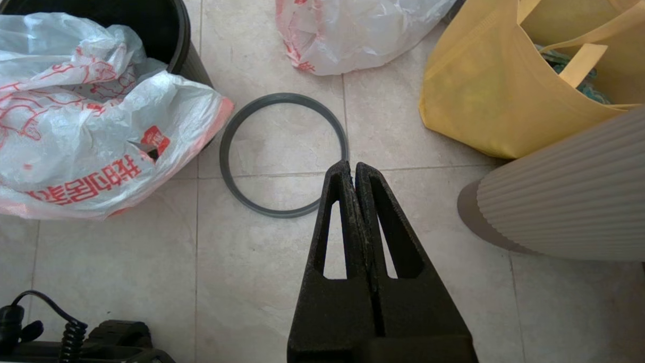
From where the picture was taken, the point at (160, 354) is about 44 cm away.
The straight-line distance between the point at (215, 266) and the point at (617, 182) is 60 cm.
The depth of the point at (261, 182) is 67 cm.
